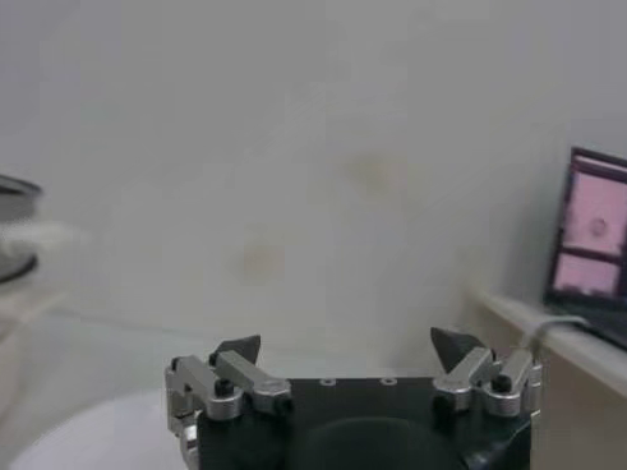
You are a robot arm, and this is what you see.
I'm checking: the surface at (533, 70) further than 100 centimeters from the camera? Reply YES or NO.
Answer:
NO
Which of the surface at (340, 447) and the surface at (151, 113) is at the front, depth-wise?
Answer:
surface at (340, 447)
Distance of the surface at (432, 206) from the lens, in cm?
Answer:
70.9
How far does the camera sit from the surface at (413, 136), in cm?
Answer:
69.1
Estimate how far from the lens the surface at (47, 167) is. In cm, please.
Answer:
66.7
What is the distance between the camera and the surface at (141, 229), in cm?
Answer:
67.0
